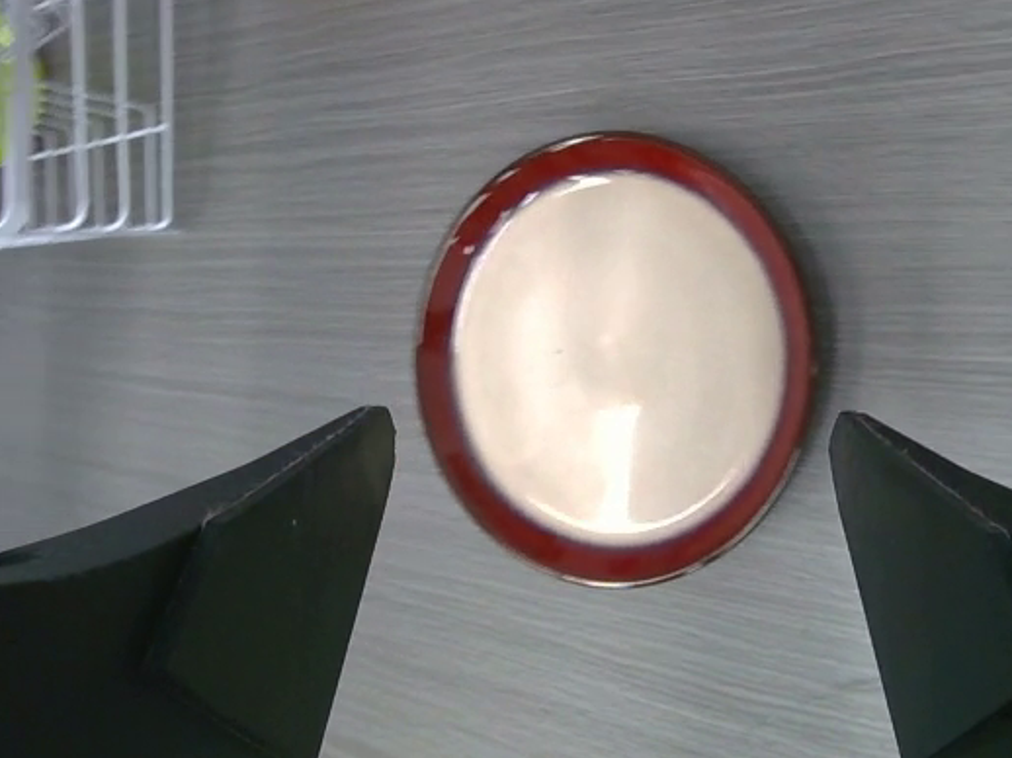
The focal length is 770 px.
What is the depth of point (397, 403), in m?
0.419
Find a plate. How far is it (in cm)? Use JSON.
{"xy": [616, 350], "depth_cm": 34.9}
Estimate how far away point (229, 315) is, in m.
0.482
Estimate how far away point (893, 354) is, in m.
0.304
